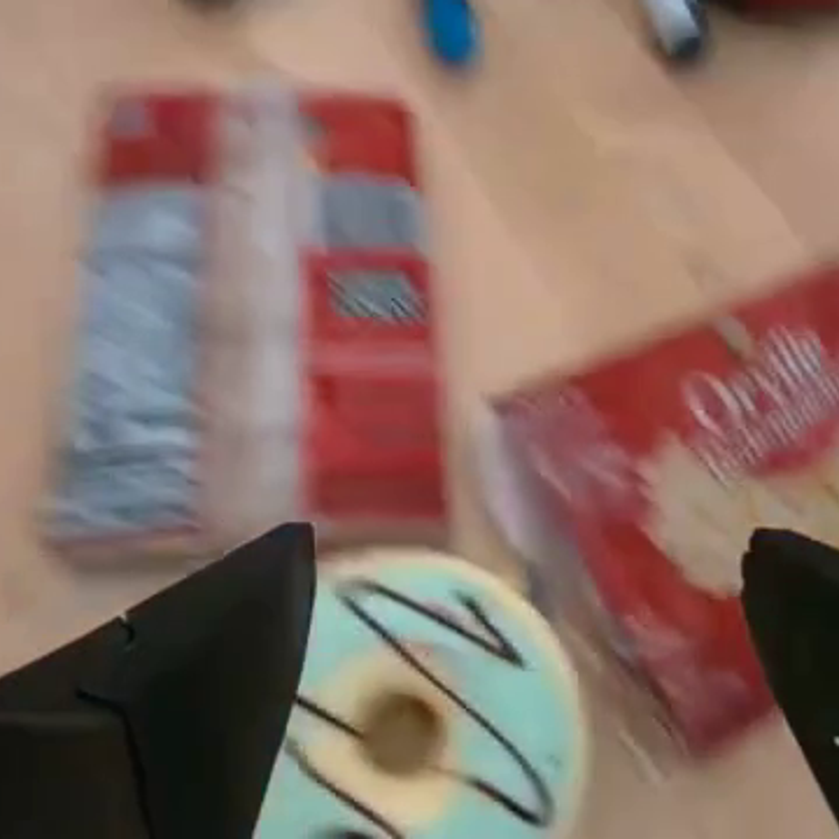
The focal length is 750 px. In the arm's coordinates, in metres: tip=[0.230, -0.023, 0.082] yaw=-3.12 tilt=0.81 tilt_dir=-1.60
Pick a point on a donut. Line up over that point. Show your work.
Donut: at (434, 746)
Where the gripper would land: (481, 632)
Gap right in the image ≈ -0.009 m
Gap up in the image ≈ -0.023 m
Image right, in the arm's axes = (cos(yaw), sin(yaw)) = (cos(-3.12), sin(-3.12)) = (-1.000, -0.022)
Image up, in the arm's axes = (-sin(yaw), cos(yaw)) = (0.022, -1.000)
Move = gap right × image right + gap up × image up = -0.009 × (-1.000, -0.022) + (-0.023) × (0.022, -1.000) = (0.008, 0.023) m
Target = tip + move = (0.230, -0.023) + (0.008, 0.023) = (0.238, 0.000) m
Distance to move = √(0.008² + 0.023²) = 0.024 m
Lined up before moving (within 0.02 m)? 0.024 ≥ 0.02, so no
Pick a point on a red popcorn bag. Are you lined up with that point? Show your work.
Red popcorn bag: at (828, 418)
Where the gripper would land: (481, 632)
Gap right in the image ≈ 0.104 m
Gap up in the image ≈ 0.066 m
Image right, in the arm's axes = (cos(yaw), sin(yaw)) = (cos(-3.12), sin(-3.12)) = (-1.000, -0.022)
Image up, in the arm's axes = (-sin(yaw), cos(yaw)) = (0.022, -1.000)
Move = gap right × image right + gap up × image up = 0.104 × (-1.000, -0.022) + 0.066 × (0.022, -1.000) = (-0.103, -0.068) m
Target = tip + move = (0.230, -0.023) + (-0.103, -0.068) = (0.127, -0.091) m
Distance to move = √((-0.103)² + (-0.068)²) = 0.123 m
Lined up (within 0.02 m)? 0.123 ≥ 0.02, so no
